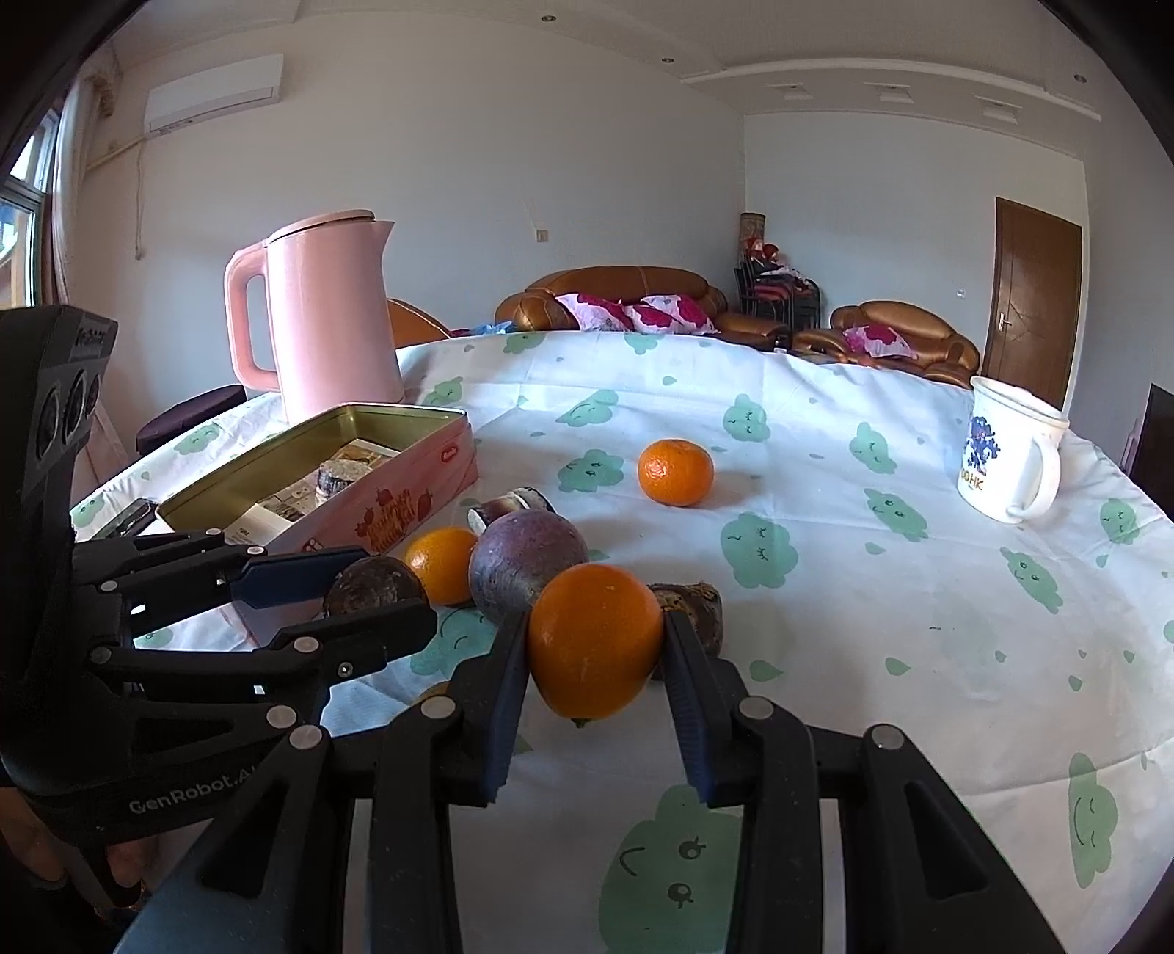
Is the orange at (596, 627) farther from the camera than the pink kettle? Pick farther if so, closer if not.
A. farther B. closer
B
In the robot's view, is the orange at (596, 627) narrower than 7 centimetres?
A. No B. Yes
B
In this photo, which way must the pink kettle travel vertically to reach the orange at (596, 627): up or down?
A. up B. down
B
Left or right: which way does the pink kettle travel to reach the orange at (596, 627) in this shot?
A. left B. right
B
